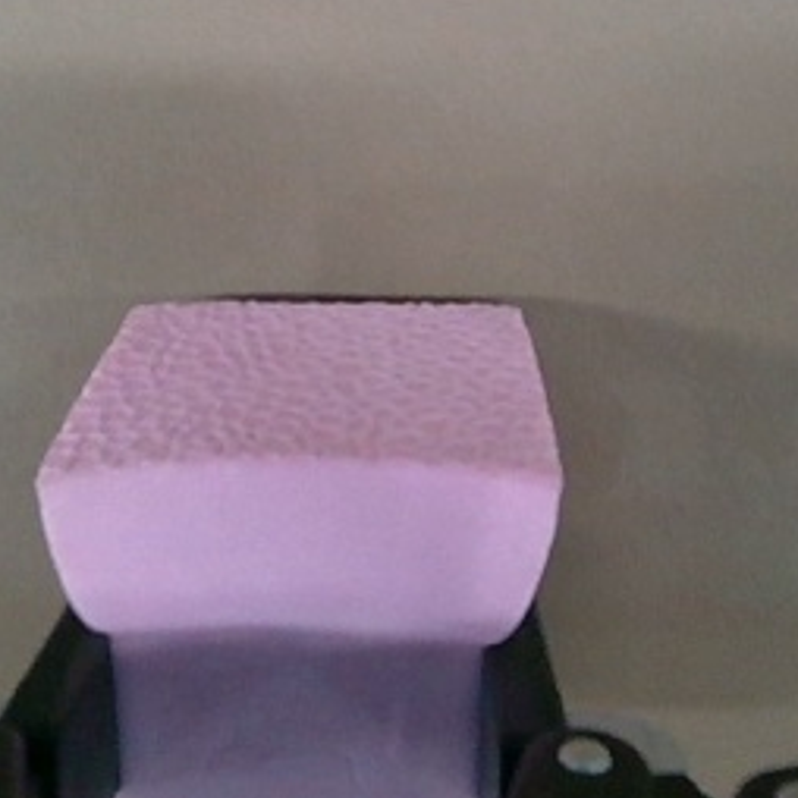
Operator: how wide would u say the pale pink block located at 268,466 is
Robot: 5.9 centimetres.
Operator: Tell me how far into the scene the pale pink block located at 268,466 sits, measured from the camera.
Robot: 13.7 centimetres.
